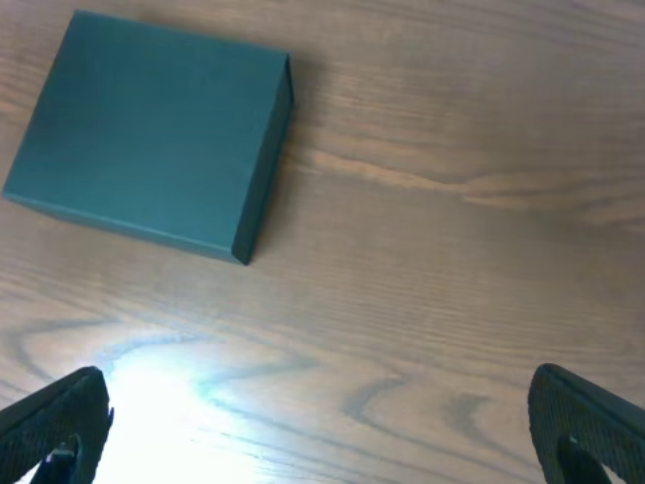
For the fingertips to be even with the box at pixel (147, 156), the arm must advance 0.283m.
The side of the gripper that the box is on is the left.
